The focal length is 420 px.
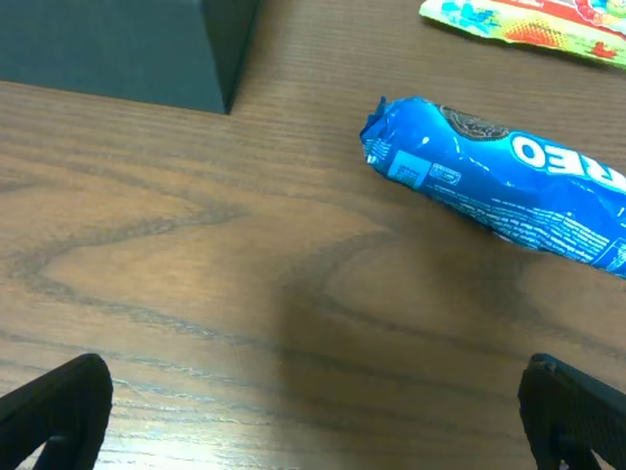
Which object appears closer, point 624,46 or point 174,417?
point 174,417

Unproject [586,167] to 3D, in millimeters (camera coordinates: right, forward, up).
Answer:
(126, 193, 31)

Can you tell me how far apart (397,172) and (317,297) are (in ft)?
0.238

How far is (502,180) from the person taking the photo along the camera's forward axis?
0.193 m

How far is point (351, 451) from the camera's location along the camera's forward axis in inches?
7.23

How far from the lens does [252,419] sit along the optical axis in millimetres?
186

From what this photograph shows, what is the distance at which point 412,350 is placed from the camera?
0.657 ft

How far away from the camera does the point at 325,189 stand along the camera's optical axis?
229mm

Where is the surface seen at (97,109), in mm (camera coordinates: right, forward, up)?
(-124, 241, 72)

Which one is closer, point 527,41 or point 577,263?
point 577,263

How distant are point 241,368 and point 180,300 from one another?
44 millimetres

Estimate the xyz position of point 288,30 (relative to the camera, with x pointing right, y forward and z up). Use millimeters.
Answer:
(-15, 270, 131)

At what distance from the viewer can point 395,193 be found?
23.0 cm

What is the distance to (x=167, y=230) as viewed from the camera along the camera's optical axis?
216mm

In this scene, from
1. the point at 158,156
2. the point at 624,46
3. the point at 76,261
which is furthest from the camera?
the point at 624,46

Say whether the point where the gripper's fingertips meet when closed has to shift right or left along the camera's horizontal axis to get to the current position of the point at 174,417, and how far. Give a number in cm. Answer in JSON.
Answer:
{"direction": "left", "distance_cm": 6.1}

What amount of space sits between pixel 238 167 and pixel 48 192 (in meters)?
0.100

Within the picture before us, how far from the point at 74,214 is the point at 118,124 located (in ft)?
0.188

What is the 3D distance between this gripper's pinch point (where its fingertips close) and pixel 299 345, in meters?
0.106

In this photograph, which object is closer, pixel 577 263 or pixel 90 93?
pixel 577 263

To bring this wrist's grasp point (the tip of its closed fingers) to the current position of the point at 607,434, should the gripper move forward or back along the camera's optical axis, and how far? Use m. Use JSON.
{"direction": "back", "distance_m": 0.026}

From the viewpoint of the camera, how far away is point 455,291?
0.211 m

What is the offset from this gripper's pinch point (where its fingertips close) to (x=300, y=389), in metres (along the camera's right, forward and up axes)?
(-0.005, 0.097, -0.036)

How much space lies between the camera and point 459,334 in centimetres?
20.4

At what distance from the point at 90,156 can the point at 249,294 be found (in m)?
0.118

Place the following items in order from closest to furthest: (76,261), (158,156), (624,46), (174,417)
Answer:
1. (174,417)
2. (76,261)
3. (158,156)
4. (624,46)

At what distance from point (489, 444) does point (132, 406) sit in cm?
15.9
